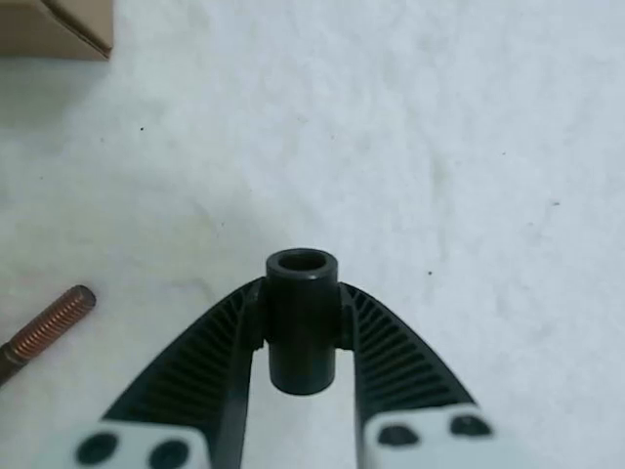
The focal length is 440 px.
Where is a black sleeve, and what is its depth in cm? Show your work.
Pixel: (302, 327)
Edges: (302, 248), (302, 395)
Apparent span = 395 - 248 = 147 px
Real span: about 4.1 cm
Depth = focal length * real span / apparent span = 440 * 4.1 / 147 = 12.3 cm
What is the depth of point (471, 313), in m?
0.152
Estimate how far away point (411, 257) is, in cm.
15.0
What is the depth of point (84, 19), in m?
0.118
